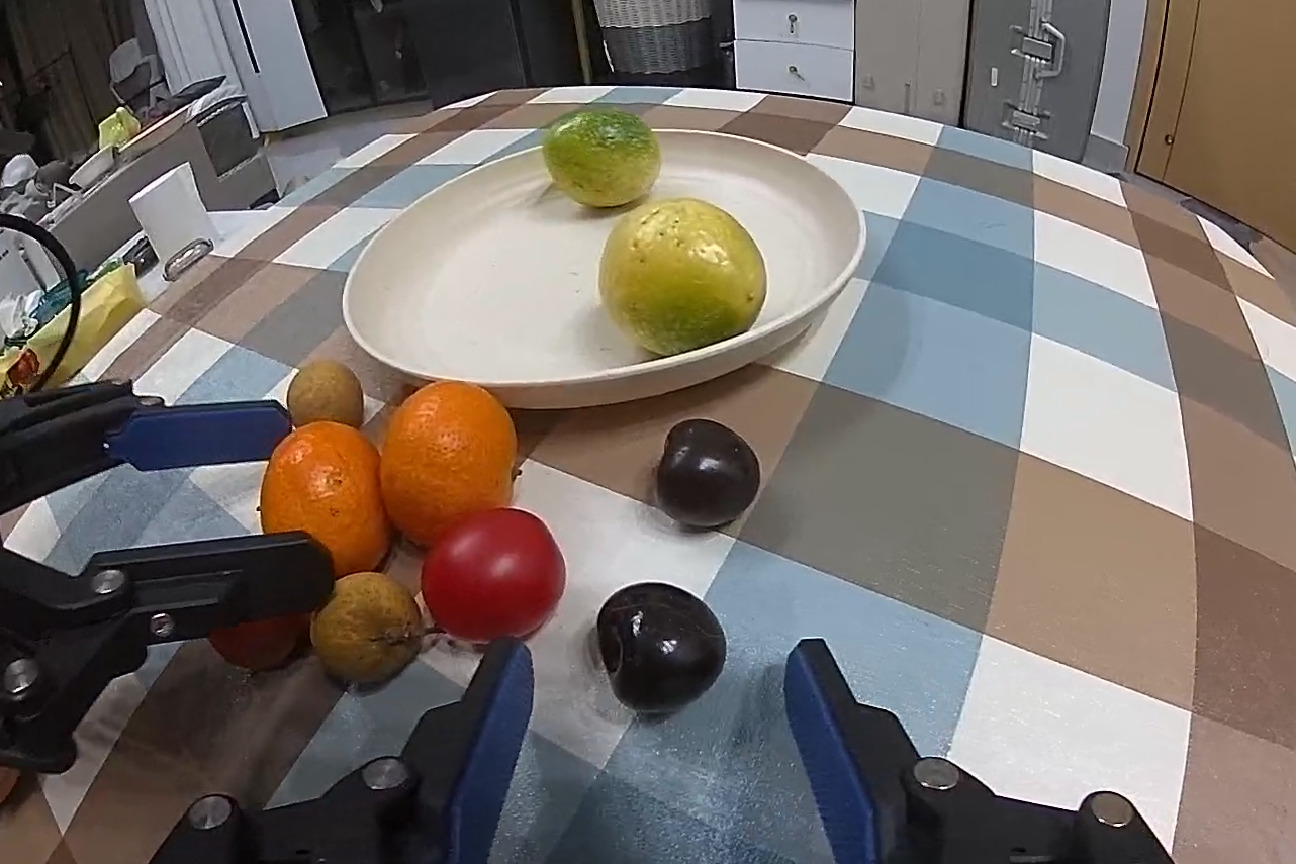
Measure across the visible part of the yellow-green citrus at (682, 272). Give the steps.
Physical size ≈ 5.2 cm
Opposite edges: (601, 300), (759, 247)
Size in pixels = sqrt((759 - 601)^2 + (300 - 247)^2) = 167 px
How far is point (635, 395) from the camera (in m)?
0.175
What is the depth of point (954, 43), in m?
1.191
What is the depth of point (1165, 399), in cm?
17.9
